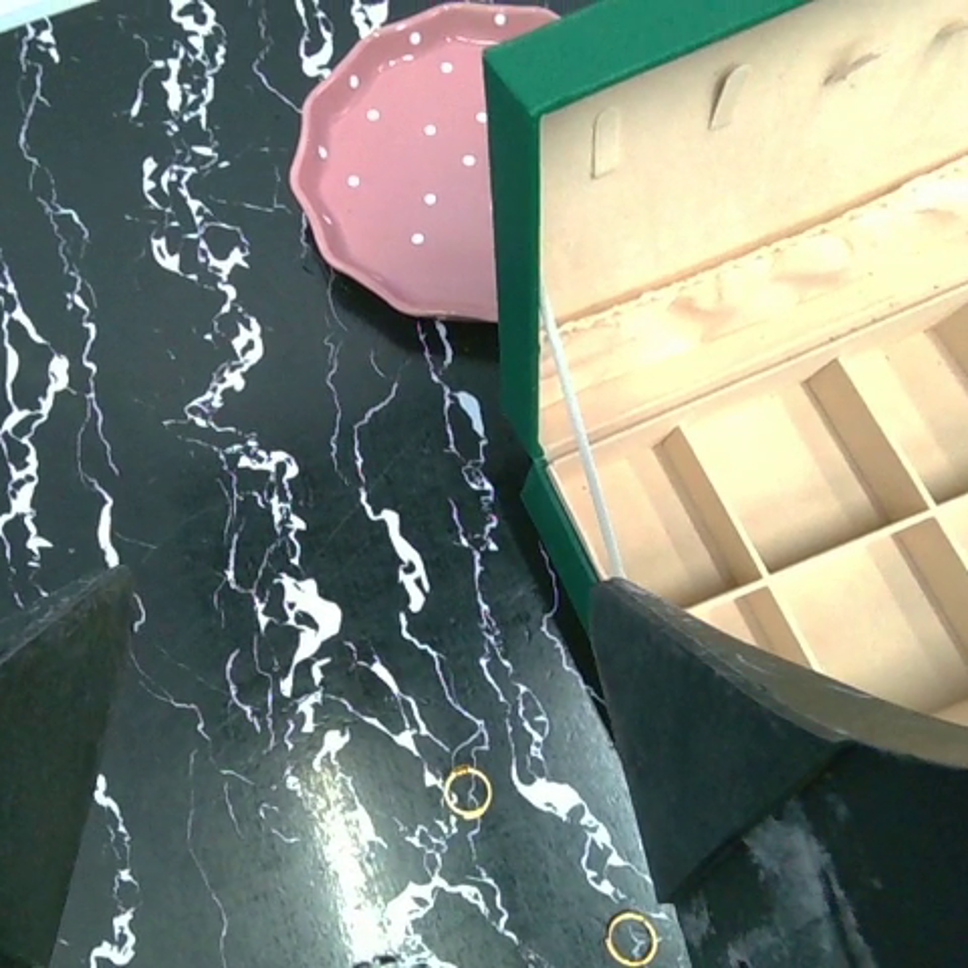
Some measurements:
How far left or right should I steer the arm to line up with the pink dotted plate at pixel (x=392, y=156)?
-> right: 1.0 cm
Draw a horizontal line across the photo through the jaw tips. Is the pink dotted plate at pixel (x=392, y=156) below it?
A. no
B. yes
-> A
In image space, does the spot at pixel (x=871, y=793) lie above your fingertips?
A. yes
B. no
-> B
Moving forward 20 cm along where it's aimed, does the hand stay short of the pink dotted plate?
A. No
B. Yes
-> B
